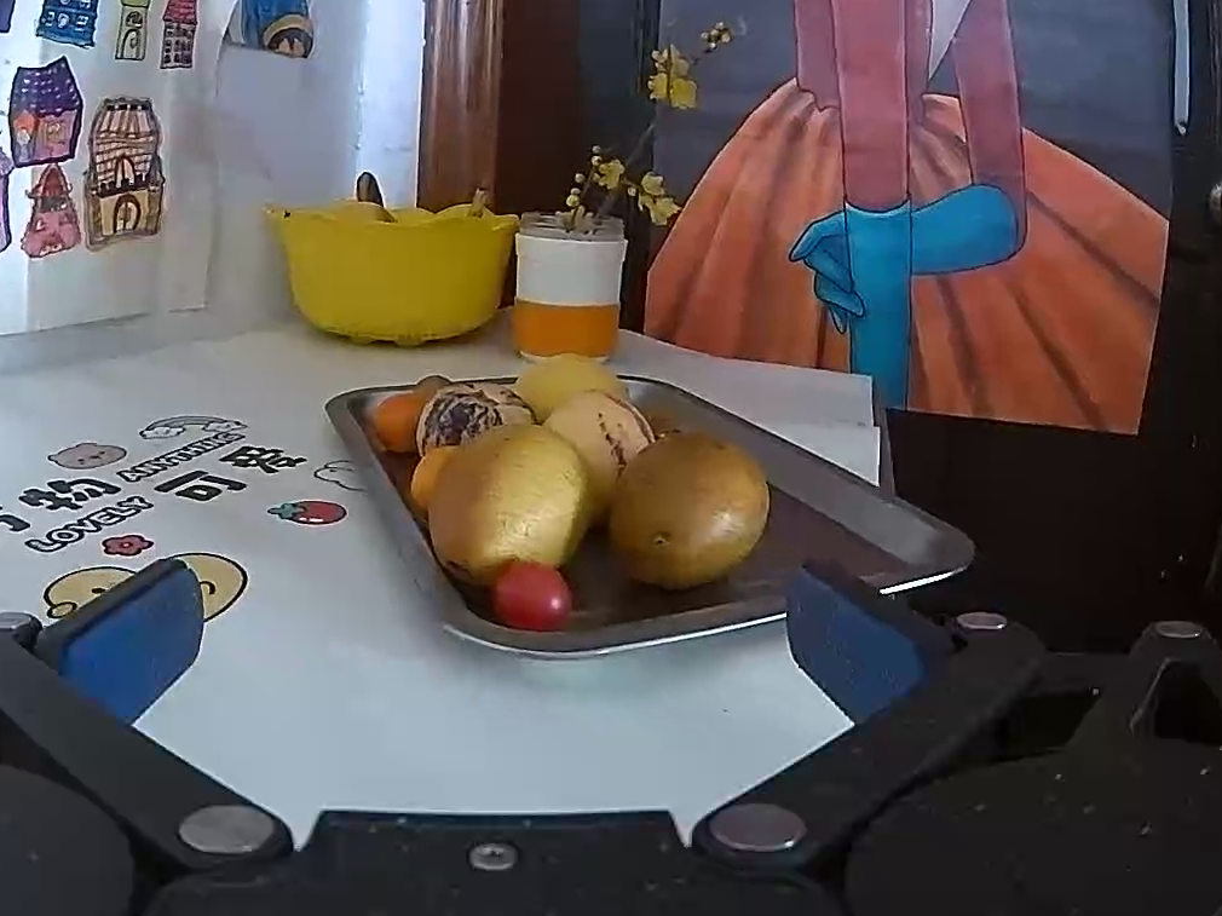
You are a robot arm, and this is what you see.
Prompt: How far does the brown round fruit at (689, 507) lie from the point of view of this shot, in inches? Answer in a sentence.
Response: Looking through the camera, the brown round fruit at (689, 507) is about 11.0 inches away.

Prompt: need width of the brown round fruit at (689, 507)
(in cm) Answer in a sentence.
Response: The brown round fruit at (689, 507) is approximately 5.1 centimetres in width.

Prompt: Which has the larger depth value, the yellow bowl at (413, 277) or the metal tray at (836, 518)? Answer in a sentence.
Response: Of the yellow bowl at (413, 277) and the metal tray at (836, 518), the one farther from the camera is the yellow bowl.

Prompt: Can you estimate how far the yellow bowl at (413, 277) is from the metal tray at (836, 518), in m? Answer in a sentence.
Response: As the crow flies, the metal tray at (836, 518) to the yellow bowl at (413, 277) is 0.380 metres.

